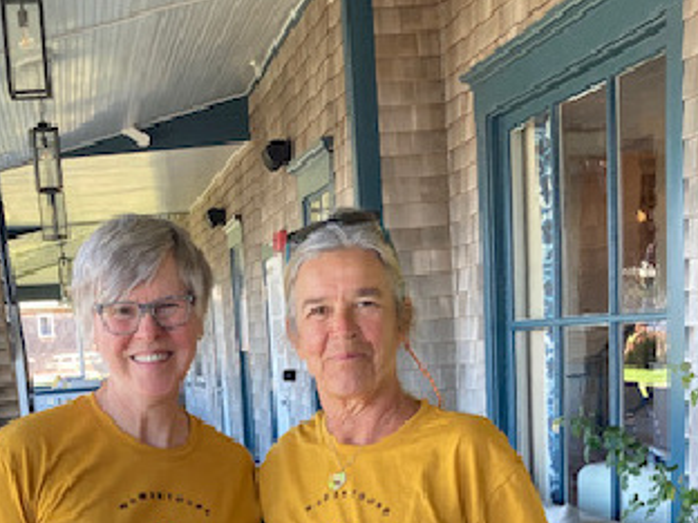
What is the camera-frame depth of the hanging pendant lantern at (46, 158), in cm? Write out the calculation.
Edge pixels: (42, 122), (50, 192)
True size parallel to the image plane ≈ 32.7 cm
Apparent size = √((50 - 42)² + (192 - 122)²) = 70 px
Focal length ≈ 930 px
Distance = focal length × true size / apparent size = 930 × 32.7 / 70 = 434.4 cm
